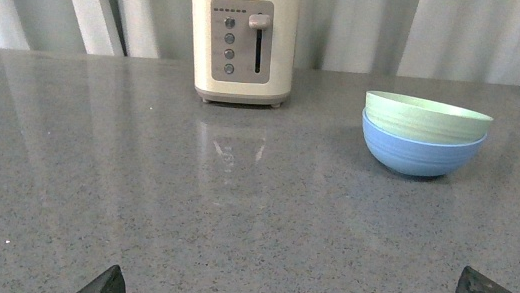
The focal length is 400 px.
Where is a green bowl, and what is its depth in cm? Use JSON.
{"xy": [413, 118], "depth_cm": 38.7}
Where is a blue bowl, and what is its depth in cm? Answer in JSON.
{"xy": [413, 158], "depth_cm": 40.7}
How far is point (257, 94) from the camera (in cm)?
58.1
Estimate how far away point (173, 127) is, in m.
0.55
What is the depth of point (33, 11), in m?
0.84
